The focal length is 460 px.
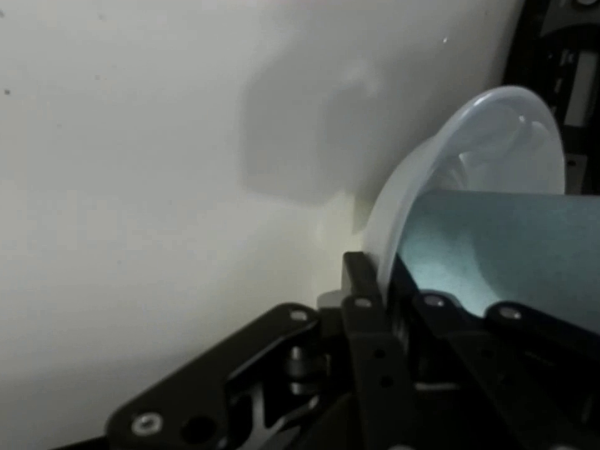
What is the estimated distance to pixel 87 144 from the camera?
0.385 ft

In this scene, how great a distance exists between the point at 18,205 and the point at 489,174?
18.9 centimetres

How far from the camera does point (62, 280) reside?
0.392 feet

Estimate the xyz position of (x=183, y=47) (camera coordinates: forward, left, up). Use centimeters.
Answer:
(13.0, 3.3, 5.0)

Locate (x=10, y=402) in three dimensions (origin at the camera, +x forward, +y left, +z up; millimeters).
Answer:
(117, 75, -46)

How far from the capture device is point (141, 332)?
5.41 inches

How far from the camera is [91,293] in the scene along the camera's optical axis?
0.125 metres

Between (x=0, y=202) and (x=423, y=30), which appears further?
(x=423, y=30)

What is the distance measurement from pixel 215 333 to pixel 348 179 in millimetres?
79

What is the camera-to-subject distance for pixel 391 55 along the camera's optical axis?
188 millimetres

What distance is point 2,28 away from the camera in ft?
0.332

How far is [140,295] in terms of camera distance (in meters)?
0.135

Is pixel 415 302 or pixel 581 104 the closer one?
pixel 415 302

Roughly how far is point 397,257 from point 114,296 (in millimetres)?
93

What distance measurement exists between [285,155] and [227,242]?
0.121 ft

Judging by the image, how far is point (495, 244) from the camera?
0.536 ft

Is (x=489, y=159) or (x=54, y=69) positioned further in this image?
(x=489, y=159)

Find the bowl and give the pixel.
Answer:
[397,197]
